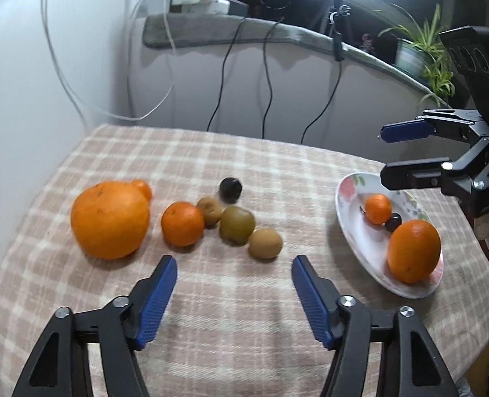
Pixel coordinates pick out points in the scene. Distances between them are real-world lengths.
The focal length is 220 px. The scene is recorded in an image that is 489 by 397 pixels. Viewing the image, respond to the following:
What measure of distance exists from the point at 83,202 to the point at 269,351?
0.185m

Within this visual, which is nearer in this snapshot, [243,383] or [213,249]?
[243,383]

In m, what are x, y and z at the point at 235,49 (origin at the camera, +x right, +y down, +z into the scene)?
(-0.015, -0.315, 0.380)

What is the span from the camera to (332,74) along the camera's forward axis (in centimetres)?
41.2

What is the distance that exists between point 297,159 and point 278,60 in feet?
0.827

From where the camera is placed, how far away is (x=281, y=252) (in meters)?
0.201

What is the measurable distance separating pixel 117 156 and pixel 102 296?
19.7cm

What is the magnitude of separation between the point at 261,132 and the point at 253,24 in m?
0.271

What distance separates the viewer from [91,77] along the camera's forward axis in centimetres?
26.8

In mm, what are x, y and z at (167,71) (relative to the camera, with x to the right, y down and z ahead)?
(-170, -287, 405)

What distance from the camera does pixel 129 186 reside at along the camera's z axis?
167mm

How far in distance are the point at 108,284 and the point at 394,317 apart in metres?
0.194

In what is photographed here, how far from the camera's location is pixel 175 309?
0.145 metres

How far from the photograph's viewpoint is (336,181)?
0.297m

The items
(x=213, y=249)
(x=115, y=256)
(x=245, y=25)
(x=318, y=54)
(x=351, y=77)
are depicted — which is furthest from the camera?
(x=351, y=77)

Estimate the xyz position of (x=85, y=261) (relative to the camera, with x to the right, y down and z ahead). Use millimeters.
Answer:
(-143, 57, 151)

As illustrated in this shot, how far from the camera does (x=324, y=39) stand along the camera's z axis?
352 mm

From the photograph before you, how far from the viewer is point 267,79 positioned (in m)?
0.430

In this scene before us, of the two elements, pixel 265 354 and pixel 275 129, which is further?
pixel 275 129

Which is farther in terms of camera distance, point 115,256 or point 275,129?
point 275,129

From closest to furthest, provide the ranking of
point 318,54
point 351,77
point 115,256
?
point 115,256
point 318,54
point 351,77

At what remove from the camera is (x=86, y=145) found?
26.6 centimetres

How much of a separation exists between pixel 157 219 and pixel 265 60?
15.61 inches
